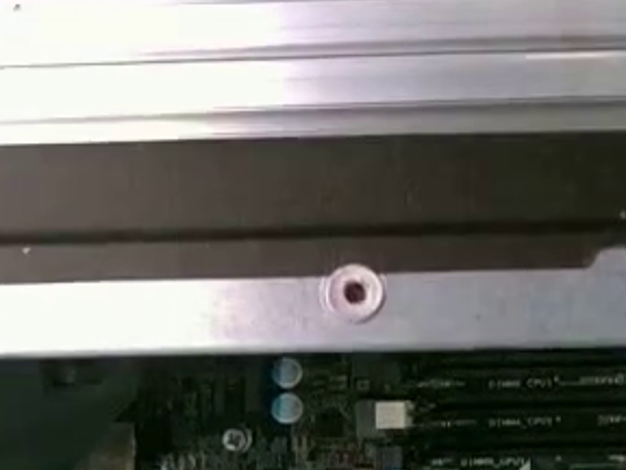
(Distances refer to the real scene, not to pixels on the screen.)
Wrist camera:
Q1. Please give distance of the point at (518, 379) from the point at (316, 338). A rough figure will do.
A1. 15 cm

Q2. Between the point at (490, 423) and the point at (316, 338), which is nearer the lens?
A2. The point at (316, 338)

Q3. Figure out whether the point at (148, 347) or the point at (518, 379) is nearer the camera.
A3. The point at (148, 347)

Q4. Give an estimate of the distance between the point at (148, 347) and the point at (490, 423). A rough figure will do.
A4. 15 cm

